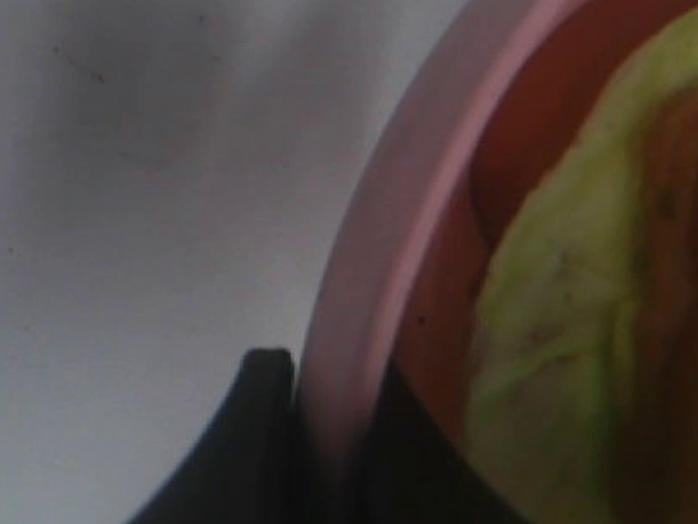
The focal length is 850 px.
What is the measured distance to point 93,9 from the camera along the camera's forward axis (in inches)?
7.93

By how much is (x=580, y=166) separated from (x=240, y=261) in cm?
13.9

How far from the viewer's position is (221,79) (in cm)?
22.3

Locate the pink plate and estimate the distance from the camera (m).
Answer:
(402, 223), 0.092 m

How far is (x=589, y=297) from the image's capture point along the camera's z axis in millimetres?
119

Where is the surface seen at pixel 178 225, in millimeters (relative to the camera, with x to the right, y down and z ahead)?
(-45, -10, 226)

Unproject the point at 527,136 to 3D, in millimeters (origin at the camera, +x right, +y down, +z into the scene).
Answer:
(24, -17, 116)

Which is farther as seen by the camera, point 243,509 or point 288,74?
point 288,74

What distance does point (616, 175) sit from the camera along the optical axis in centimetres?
11.5

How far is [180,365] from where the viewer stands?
236 mm

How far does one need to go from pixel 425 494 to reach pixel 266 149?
0.165 m

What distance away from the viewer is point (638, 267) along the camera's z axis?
0.386 feet

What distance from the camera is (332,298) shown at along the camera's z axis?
0.333 ft

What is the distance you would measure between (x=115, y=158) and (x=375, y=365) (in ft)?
0.459

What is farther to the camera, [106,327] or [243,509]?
[106,327]

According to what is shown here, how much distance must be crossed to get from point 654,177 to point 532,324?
25 mm

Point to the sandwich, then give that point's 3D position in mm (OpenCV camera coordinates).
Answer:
(585, 322), at (32, 8, 120)

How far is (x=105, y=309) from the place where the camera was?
0.220 meters

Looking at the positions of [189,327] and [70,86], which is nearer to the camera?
[70,86]
